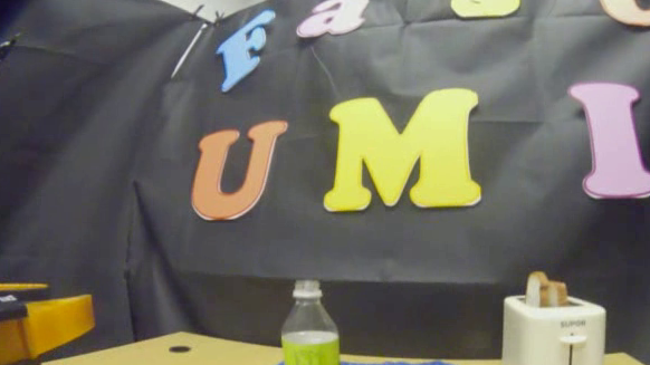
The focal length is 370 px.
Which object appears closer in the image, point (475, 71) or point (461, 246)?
point (461, 246)

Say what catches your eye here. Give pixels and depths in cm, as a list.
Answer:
- bottle (312, 353): 31.4 cm
- toaster (554, 349): 31.6 cm

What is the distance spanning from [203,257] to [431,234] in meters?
0.637

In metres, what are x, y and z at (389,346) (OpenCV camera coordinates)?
(0.117, 0.384, 0.665)

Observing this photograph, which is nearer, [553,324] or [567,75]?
[553,324]

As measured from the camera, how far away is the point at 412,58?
87.9 centimetres

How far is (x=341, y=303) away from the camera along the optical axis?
72.8 cm

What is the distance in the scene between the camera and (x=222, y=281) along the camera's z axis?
897mm

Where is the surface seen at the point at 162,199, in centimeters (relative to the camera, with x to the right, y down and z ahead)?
(-57.2, 2.8, 115.5)

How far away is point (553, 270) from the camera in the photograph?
0.540 meters

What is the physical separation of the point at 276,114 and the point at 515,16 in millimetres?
719

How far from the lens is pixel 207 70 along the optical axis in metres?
1.367

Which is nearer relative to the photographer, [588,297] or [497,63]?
[588,297]

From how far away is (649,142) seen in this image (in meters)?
0.501

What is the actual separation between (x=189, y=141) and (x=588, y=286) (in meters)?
1.251

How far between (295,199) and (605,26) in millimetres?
933

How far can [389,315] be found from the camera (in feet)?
2.212

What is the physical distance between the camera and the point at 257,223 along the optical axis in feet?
2.952
